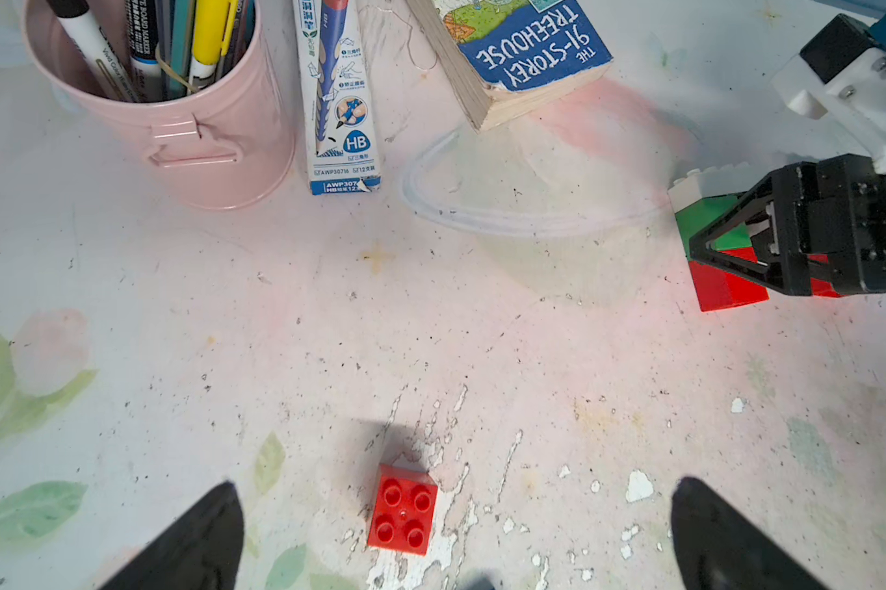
With respect to the gripper, is the pink metal bucket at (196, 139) located on the left or on the right? -> left
In the camera on the hand, the square red brick is how much up or down from the gripper center line, in centimetres? Roughly is fine. -> 13 centimetres down
For alignment with the square red brick, what lateral step should the arm take, in centimetres? Roughly is fine. -> 3 centimetres to the left
Does the robot need to move its hand up or down, as its camera sees things, to point at the pink metal bucket? -> up
remaining TCP advance to the pink metal bucket, in centimetres? Roughly is fine. -> about 14 centimetres
